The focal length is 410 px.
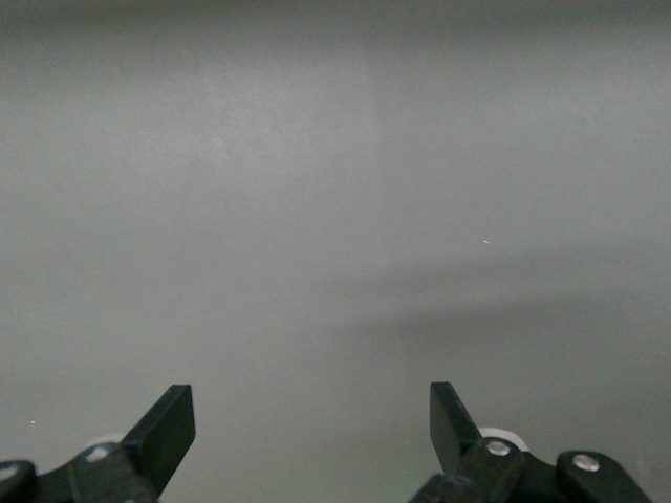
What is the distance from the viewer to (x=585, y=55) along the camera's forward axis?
0.52m

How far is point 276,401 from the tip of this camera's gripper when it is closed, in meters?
0.47

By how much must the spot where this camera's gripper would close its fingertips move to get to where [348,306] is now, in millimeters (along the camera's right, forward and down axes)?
(24, 415, 10)

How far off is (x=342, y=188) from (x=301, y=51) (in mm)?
182

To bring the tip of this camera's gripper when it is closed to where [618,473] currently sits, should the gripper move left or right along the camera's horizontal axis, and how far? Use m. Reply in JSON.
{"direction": "right", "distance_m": 0.076}

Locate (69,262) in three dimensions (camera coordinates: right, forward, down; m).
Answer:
(-0.380, 0.569, 0.009)

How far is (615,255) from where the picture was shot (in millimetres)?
565

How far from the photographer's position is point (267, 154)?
0.54 meters

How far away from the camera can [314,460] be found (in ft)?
2.04

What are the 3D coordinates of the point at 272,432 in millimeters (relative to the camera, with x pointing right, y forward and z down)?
(-101, 614, 267)

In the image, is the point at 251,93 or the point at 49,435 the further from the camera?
the point at 49,435

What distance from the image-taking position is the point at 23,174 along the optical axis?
1.797 feet

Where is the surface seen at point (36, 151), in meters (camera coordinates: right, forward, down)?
(-0.408, 0.542, -0.141)

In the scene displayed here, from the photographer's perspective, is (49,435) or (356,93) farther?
(49,435)

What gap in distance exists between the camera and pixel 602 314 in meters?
0.58

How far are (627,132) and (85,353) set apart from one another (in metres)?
0.82

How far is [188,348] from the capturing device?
0.59 m

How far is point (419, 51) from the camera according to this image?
1.706ft

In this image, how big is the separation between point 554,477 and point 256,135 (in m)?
0.52

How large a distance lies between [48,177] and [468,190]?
57.1cm

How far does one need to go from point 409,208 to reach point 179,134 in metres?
0.32

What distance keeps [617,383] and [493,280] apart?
0.25 m

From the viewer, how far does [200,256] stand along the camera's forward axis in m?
0.57

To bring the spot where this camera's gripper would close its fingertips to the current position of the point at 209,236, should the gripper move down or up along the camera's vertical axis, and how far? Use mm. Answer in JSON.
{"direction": "up", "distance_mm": 90}

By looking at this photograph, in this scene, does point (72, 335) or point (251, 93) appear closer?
point (251, 93)
